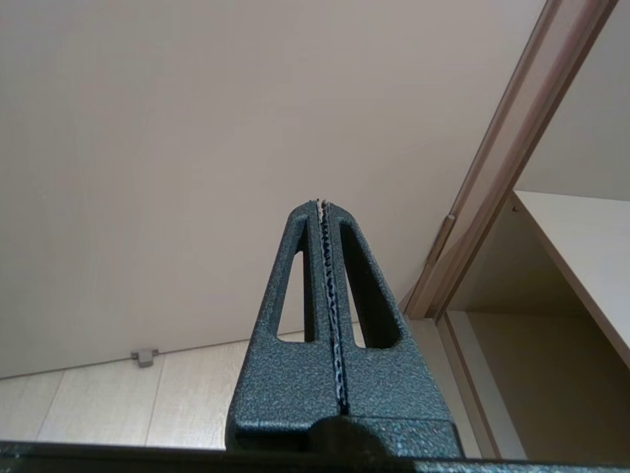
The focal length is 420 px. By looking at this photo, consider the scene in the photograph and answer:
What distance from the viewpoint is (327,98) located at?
0.591 m

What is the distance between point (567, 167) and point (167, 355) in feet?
2.648

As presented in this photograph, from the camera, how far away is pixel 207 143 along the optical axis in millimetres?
582

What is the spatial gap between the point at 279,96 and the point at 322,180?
0.533 feet

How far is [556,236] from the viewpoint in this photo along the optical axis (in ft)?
2.186

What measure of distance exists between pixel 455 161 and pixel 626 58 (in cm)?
25.2

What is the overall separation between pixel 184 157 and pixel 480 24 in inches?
17.16

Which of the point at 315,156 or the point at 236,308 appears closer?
the point at 315,156

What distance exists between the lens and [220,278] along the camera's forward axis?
0.766 m

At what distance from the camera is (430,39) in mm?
575

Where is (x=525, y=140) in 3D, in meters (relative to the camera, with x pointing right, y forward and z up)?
(0.331, 0.697, 0.152)

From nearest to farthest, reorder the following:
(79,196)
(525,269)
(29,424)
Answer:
(79,196)
(29,424)
(525,269)

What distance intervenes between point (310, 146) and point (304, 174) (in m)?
0.049

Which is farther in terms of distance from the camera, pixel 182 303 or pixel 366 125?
pixel 182 303

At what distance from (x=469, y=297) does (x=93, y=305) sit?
2.552ft

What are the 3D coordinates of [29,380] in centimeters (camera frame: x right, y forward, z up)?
(-54.4, 75.8, -27.3)

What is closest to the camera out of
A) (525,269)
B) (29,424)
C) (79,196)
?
(79,196)

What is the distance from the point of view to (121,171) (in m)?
0.569

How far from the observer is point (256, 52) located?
0.521 m

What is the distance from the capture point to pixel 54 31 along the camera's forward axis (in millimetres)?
439

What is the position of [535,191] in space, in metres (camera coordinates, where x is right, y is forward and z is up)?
(0.380, 0.765, 0.078)

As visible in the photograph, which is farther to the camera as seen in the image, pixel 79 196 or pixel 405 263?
pixel 405 263

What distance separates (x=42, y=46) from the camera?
1.457 feet
